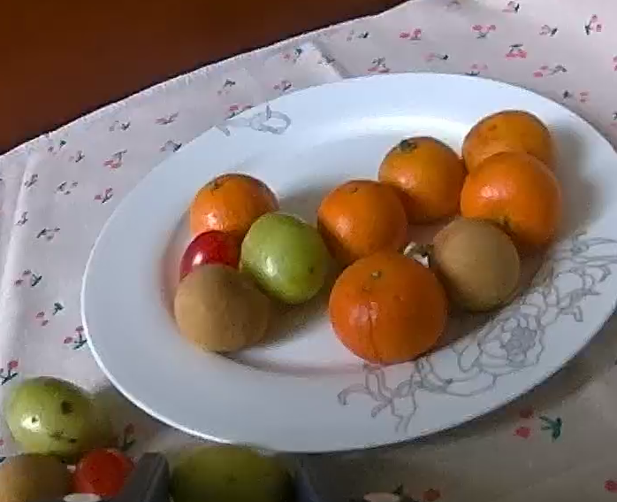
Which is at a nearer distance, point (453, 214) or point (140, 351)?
point (140, 351)

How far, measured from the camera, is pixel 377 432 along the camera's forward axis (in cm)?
16.3

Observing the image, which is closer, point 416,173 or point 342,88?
point 416,173

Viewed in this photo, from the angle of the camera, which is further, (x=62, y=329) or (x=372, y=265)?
(x=62, y=329)

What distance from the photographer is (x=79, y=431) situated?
0.18 metres

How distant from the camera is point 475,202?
0.20 m

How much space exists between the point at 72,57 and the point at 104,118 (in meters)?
0.04

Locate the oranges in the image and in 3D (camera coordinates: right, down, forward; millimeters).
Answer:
(388, 305), at (22, 15, 177)

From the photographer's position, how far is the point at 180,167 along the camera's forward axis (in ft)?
0.97

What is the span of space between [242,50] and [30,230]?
0.18 meters

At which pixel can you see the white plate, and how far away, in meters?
(149, 359), 0.204 meters

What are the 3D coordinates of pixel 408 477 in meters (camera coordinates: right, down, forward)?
(0.027, 0.057, 0.160)

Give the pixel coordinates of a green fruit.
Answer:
(233, 487)

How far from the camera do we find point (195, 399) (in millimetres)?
186

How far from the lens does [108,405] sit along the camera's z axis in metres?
0.21

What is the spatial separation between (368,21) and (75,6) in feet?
0.59

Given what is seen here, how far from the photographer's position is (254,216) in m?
0.23

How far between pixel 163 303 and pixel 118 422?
0.05m

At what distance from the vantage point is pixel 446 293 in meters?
0.19

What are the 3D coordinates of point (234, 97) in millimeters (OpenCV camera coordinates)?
(-41, -88, 370)
